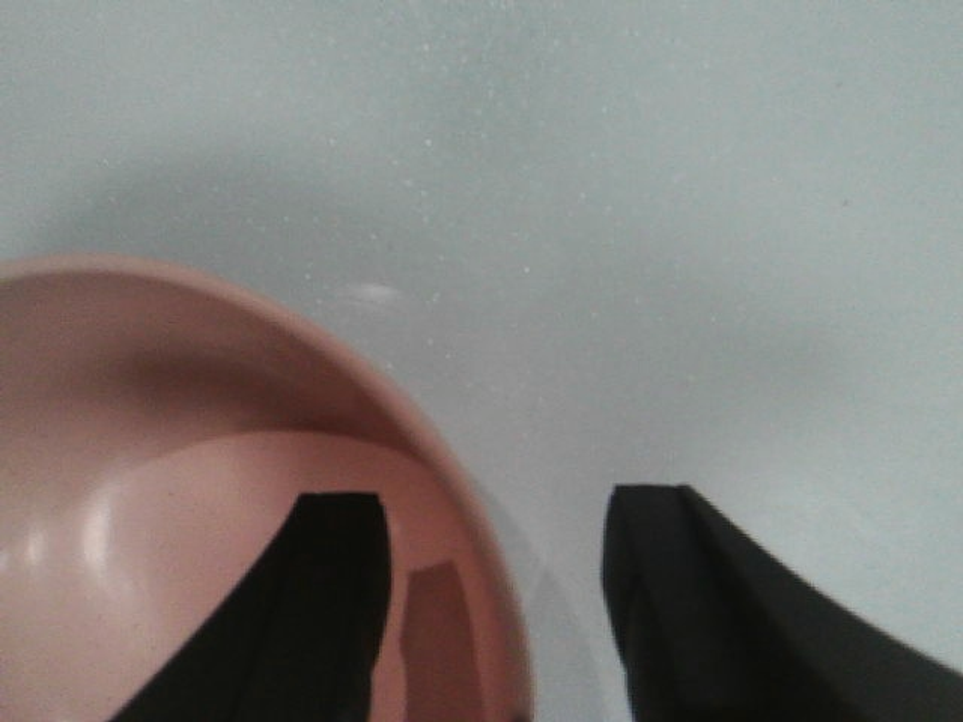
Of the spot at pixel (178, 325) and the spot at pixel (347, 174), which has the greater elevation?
the spot at pixel (178, 325)
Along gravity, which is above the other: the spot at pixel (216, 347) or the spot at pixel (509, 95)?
the spot at pixel (216, 347)
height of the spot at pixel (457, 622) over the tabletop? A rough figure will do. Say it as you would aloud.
two centimetres
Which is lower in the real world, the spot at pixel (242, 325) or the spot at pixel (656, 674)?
the spot at pixel (242, 325)
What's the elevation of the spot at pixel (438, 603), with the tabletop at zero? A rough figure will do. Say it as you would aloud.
two centimetres
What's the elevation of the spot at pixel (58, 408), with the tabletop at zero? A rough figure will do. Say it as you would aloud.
two centimetres
